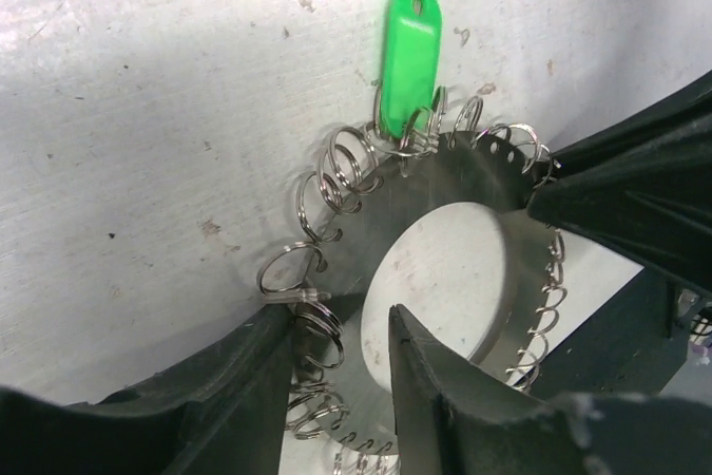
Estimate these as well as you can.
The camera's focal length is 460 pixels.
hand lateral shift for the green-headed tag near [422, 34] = 2.7 cm right
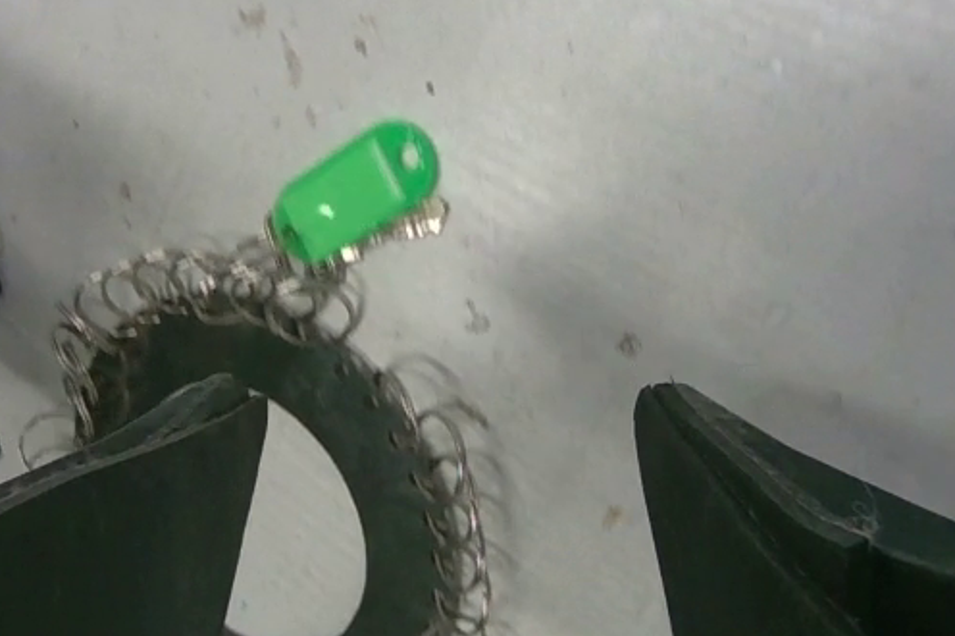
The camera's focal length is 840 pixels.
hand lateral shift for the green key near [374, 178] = 1.8 cm left
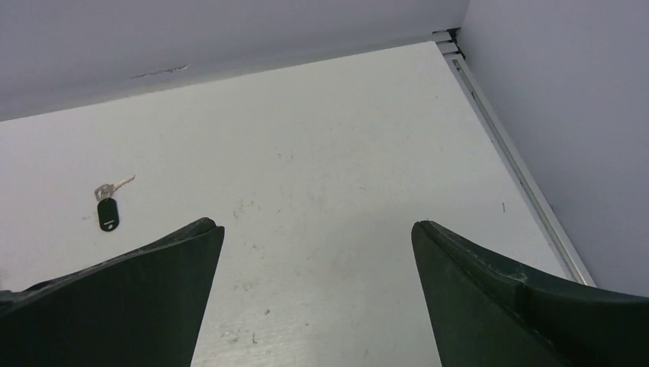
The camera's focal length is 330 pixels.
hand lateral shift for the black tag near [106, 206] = 27.1 cm left
